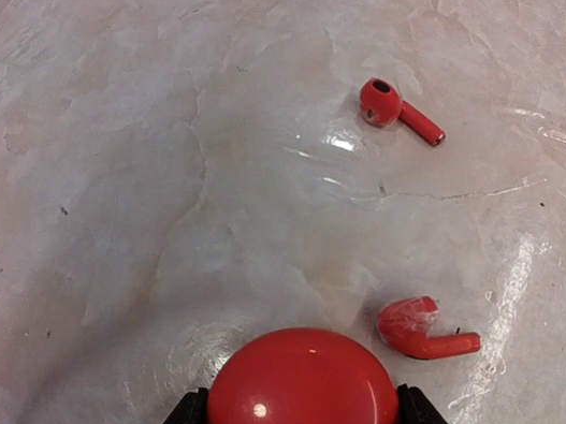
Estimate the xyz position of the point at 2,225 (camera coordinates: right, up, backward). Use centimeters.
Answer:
(-11.5, -0.5, -12.6)

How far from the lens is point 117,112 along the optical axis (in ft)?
0.462

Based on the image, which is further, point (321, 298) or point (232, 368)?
point (321, 298)

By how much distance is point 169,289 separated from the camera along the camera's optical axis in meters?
0.112

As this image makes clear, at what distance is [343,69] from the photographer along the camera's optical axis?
140 mm

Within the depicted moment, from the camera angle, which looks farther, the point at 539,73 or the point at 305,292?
the point at 539,73

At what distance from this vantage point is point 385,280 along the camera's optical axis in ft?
0.356

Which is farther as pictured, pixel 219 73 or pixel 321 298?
pixel 219 73

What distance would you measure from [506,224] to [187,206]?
10.6cm

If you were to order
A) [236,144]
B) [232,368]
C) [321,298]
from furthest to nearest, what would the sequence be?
[236,144] → [321,298] → [232,368]

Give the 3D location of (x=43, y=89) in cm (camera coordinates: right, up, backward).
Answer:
(-11.6, 6.0, -15.2)

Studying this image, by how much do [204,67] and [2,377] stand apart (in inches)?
5.70

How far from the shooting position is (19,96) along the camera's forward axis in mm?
154

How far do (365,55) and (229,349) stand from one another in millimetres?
120

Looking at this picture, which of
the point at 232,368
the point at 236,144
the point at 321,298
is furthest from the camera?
the point at 236,144

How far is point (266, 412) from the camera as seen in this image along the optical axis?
7.7 centimetres

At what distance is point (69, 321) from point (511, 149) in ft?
0.550

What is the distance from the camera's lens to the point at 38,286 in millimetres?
116

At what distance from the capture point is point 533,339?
9.6 centimetres

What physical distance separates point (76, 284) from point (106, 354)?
1.05 inches

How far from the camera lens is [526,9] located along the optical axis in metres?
0.153

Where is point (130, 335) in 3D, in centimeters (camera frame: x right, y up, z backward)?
(-4.8, -3.8, -10.8)

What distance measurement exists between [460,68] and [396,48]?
0.028 meters
